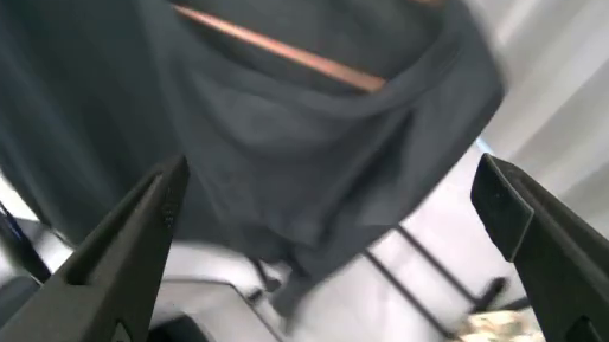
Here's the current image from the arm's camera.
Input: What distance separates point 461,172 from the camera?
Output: 1378 mm
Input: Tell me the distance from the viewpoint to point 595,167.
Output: 1117 mm
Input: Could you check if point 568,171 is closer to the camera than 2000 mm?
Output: Yep
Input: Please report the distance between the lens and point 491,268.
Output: 1191 mm
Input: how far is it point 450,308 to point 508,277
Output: 226 mm
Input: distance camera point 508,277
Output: 1169 mm
